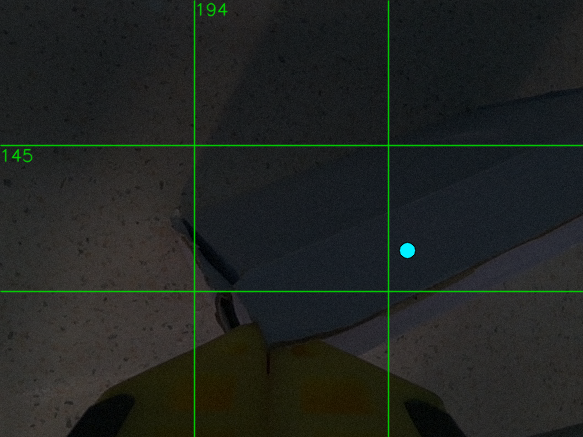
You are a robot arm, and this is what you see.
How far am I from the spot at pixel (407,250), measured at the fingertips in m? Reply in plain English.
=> approx 0.040 m
